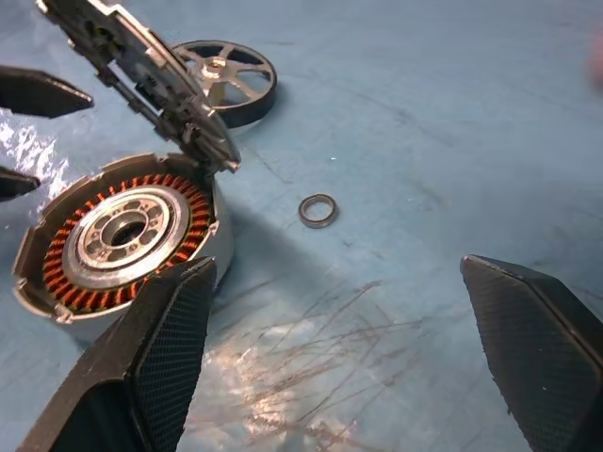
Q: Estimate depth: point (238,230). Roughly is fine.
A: Roughly 8 in.
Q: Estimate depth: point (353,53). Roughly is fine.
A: Roughly 12 in.
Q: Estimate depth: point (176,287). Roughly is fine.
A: Roughly 3 in.
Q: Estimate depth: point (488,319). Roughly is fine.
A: Roughly 3 in.
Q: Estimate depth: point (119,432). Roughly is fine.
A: Roughly 2 in.
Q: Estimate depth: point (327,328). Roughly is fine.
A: Roughly 6 in.
